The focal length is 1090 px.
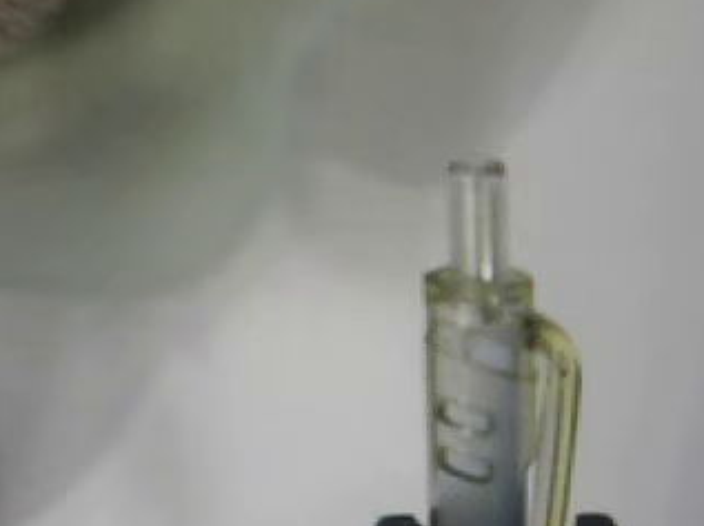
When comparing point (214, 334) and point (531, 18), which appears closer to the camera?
point (531, 18)

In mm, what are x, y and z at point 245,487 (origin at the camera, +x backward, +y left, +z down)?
(-234, 22, 48)

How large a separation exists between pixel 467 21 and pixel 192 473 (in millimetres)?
111

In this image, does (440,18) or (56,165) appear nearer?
(440,18)

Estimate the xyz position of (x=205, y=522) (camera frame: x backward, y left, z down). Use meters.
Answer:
(-0.237, 0.031, 0.056)

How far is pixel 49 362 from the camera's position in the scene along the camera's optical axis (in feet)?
0.816

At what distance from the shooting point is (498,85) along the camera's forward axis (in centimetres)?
21.6

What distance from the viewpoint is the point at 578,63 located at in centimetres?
21.0

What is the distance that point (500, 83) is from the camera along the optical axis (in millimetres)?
215

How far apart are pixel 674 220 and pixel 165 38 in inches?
4.34

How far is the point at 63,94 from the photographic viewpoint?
0.238 m

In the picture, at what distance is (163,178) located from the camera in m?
0.238

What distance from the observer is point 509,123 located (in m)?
0.215

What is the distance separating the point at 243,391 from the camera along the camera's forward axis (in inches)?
9.21

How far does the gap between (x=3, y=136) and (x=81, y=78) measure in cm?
2.1

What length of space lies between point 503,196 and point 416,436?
0.052 m

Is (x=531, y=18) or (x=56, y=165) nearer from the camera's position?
(x=531, y=18)

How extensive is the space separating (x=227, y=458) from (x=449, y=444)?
137 millimetres

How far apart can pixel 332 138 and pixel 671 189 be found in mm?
70

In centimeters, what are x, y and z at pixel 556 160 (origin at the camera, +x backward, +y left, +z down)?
(-21.2, -4.0, -2.0)

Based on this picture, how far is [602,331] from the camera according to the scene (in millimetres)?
209
